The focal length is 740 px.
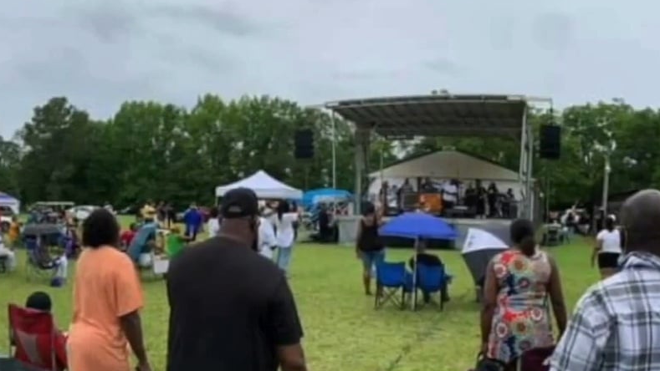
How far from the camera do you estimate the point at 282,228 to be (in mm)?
12455

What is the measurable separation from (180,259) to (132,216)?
296 centimetres

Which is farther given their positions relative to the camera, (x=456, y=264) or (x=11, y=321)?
(x=456, y=264)

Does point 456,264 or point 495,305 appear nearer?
point 495,305

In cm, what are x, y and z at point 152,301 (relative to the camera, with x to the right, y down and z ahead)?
(-256, 169, 1101)

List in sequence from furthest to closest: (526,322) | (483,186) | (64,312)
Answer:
(483,186), (64,312), (526,322)

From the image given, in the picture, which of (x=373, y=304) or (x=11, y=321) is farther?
(x=373, y=304)

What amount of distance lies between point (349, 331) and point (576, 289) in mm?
5628

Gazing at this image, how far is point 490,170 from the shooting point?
92.3ft

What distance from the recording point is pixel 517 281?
460 cm

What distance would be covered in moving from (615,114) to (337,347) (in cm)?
580

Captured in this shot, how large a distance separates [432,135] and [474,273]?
16.9 meters

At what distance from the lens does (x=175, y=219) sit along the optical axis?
10.6m

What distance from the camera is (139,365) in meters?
3.70

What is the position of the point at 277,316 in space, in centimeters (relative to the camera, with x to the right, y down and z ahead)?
(-18, 46, 263)

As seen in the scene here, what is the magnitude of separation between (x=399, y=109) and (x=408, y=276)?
40.9ft

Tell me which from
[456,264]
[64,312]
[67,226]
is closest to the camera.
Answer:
[67,226]

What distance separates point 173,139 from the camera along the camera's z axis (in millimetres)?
6223

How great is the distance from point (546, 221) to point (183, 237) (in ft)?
27.9

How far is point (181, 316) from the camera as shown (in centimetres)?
270

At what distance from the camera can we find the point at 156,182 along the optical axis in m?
6.50

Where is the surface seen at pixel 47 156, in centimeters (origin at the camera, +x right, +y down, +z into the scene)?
(-150, -15, 416)

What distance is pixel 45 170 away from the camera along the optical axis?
4.18 metres
